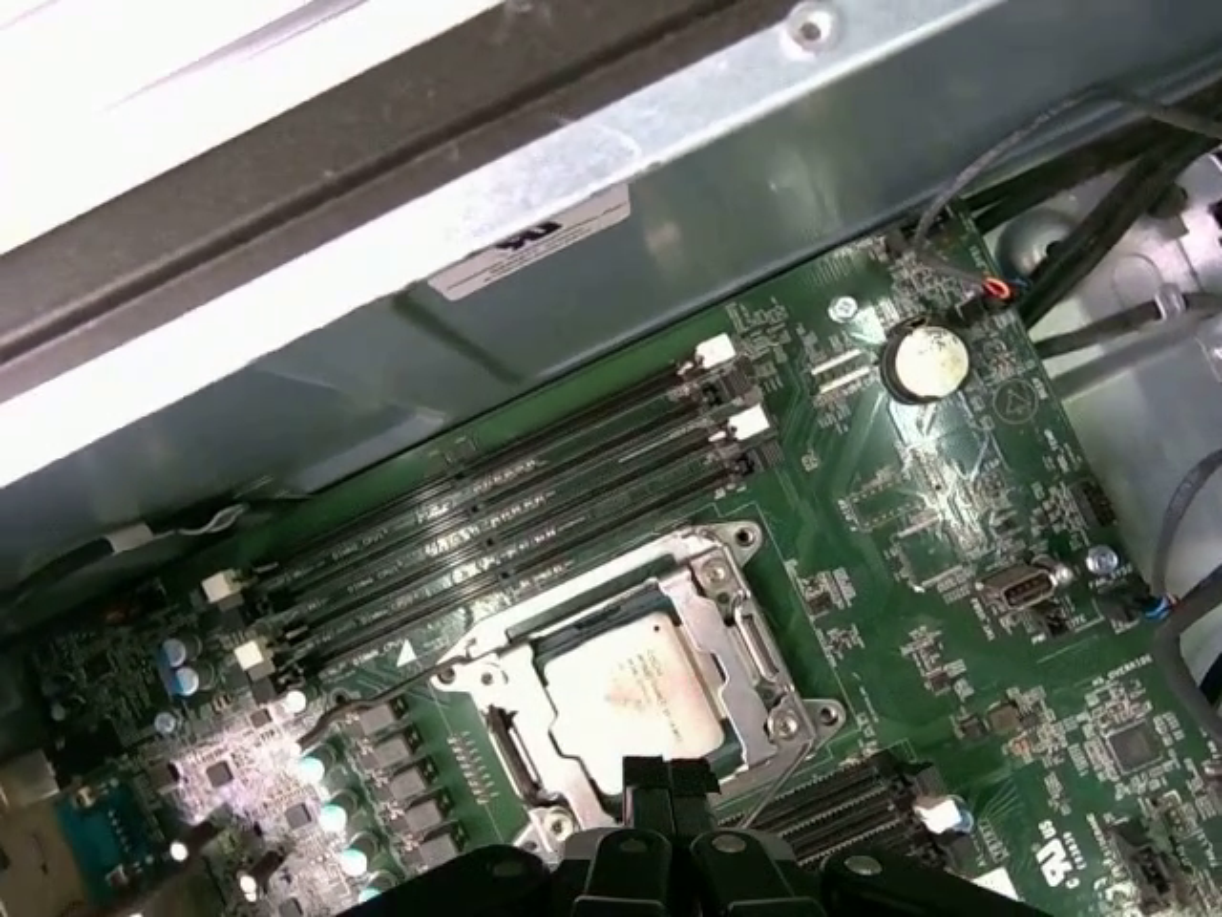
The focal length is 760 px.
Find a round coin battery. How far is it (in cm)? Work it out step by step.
Position in the image: (927, 358)
Edge pixels: (879, 361), (970, 361)
Size in the image = 970 − 879 = 91 px
Actual size ≈ 2.4 cm
Depth = focal length × actual size ÷ size in the image = 760 × 2.4 ÷ 91 = 20.0 cm
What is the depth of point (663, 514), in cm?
21.3
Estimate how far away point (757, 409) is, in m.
0.195
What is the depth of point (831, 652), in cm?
21.3
